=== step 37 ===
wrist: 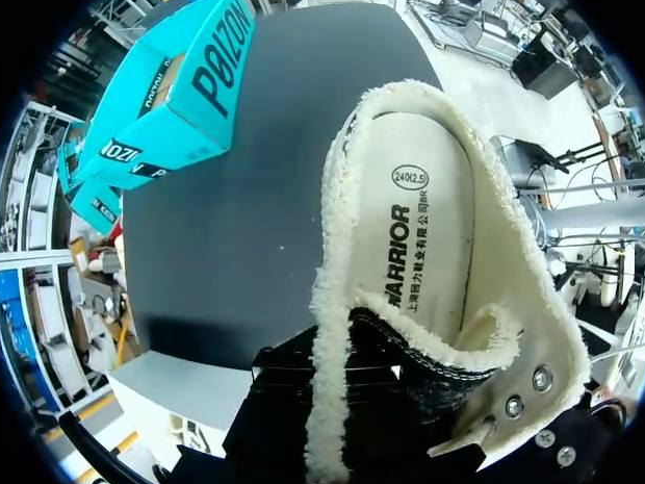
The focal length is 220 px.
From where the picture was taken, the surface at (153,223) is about 324mm away.
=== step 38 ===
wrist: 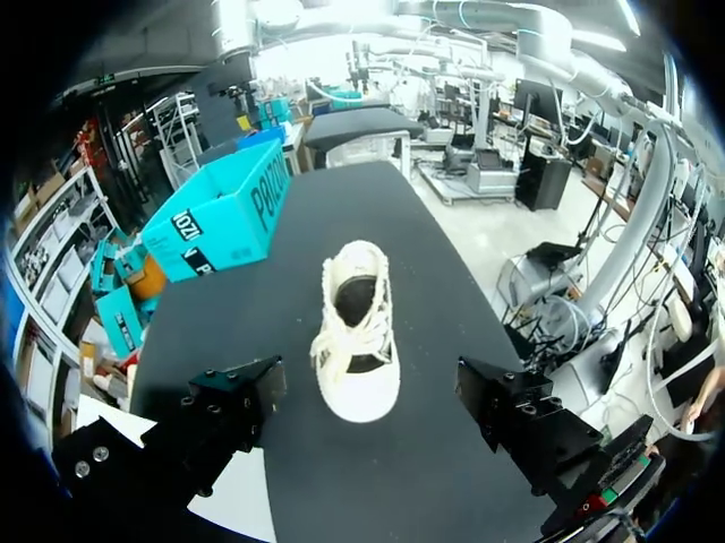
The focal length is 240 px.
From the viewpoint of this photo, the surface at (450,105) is 2883mm away.
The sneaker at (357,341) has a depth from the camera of 240mm.
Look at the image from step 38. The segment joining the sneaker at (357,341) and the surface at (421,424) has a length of 129mm.
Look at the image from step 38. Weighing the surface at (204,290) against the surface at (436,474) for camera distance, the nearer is the surface at (436,474).
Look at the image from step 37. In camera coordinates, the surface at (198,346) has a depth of 309mm.
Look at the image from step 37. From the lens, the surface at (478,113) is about 273mm away.
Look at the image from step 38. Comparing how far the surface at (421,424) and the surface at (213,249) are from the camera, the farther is the surface at (213,249).
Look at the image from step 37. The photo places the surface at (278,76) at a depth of 303mm.
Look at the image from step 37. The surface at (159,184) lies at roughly 324mm from the camera.
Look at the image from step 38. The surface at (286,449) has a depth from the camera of 222mm.
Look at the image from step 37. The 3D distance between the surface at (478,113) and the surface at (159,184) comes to 604mm.
